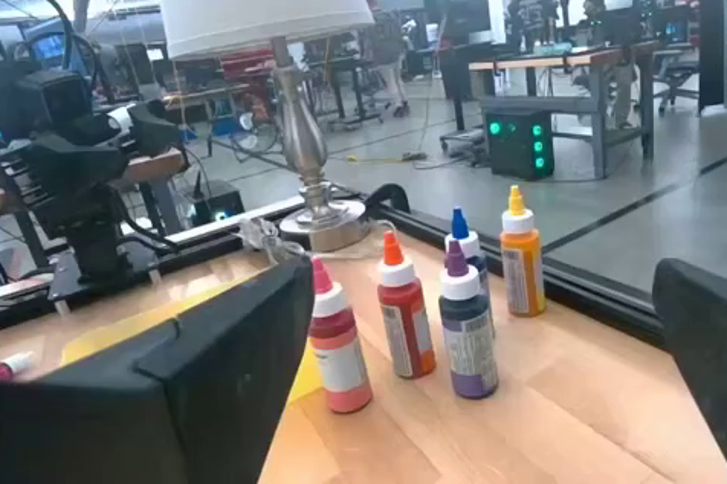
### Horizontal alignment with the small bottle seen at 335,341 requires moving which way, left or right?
left

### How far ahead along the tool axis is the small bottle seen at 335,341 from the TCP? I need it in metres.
0.196

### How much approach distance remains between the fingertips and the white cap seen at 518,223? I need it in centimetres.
30.0

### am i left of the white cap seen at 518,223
yes

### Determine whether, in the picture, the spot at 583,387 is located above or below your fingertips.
below

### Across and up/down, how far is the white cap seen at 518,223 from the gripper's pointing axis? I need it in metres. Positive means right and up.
0.065, -0.108

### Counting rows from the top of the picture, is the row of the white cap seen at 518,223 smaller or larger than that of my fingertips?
smaller

